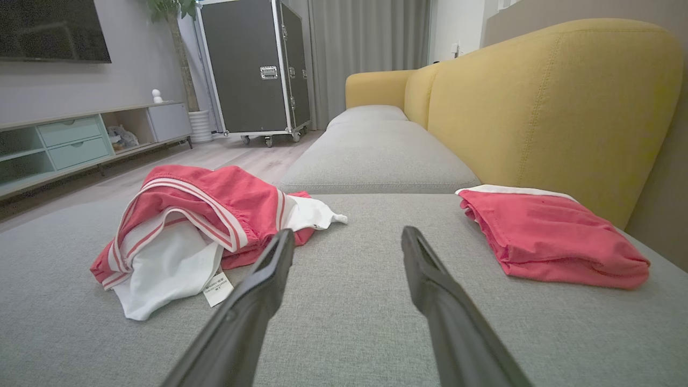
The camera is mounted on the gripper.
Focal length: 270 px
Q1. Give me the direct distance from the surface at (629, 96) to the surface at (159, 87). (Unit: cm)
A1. The surface at (629, 96) and the surface at (159, 87) are 364.5 cm apart.

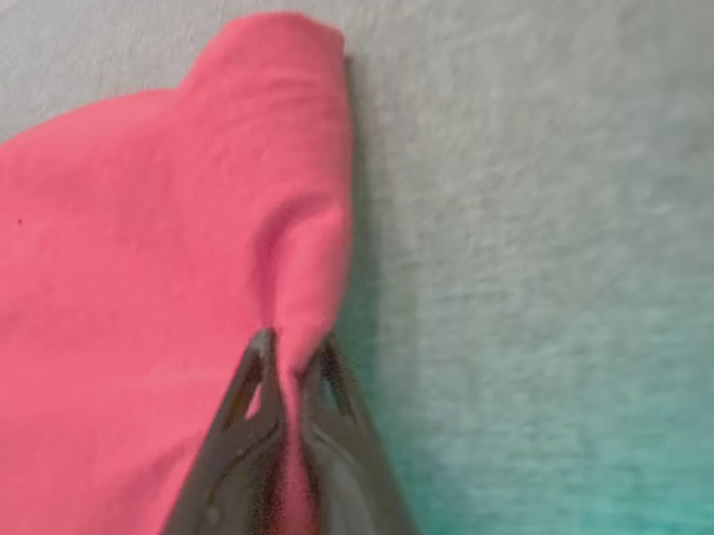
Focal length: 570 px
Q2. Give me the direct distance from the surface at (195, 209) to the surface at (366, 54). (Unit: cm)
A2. The surface at (195, 209) and the surface at (366, 54) are 5.5 cm apart.

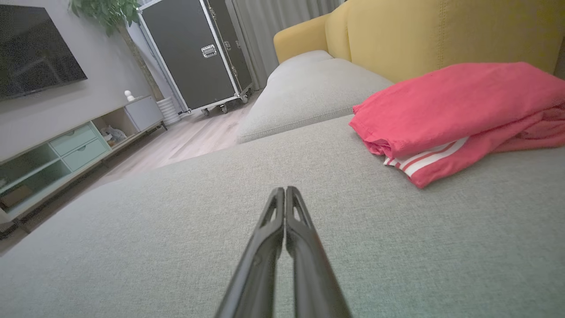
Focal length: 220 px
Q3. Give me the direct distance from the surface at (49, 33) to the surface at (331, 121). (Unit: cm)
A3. The surface at (49, 33) and the surface at (331, 121) are 304.8 cm apart.

